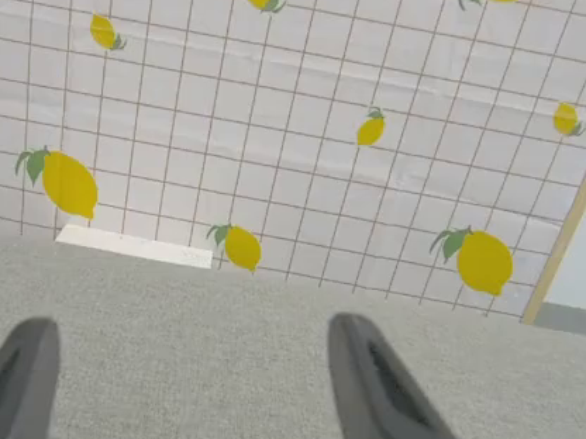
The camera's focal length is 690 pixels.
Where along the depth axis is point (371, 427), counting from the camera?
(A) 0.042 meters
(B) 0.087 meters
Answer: (B) 0.087 meters
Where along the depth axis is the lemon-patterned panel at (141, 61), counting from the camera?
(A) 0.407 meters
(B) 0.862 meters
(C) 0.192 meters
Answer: (B) 0.862 meters
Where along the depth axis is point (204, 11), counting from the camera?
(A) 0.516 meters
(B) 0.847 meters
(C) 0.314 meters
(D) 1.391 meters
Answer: (B) 0.847 meters
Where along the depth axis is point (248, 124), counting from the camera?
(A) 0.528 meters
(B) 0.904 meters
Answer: (B) 0.904 meters
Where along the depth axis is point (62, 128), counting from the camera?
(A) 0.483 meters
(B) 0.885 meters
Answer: (B) 0.885 meters
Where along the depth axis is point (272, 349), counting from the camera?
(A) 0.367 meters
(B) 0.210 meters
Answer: (A) 0.367 meters
